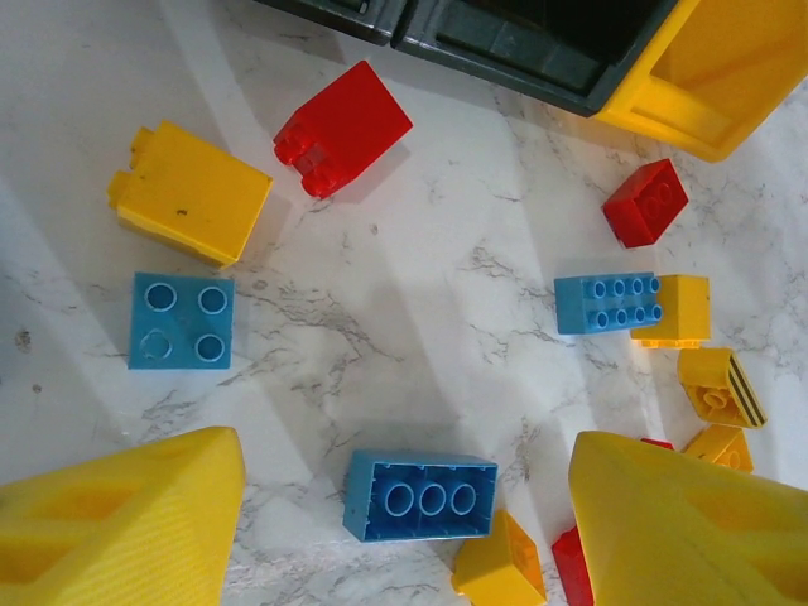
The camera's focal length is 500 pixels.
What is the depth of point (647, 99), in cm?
25.9
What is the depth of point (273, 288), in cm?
19.9
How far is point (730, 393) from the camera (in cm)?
30.5
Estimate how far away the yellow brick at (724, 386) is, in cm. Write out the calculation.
Actual span ≈ 3.7 cm
Edge pixels: (692, 402), (747, 376)
Span in pixels = √((747 − 692)² + (402 − 376)²) = 61 px
Distance = focal length × actual span / span in pixels = 500 × 3.7 / 61 = 30.3 cm
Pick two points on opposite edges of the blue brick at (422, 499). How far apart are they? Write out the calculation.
Actual span ≈ 6.6 cm
Edge pixels: (345, 494), (494, 504)
Span in pixels = √((494 − 345)² + (504 − 494)²) = 149 px
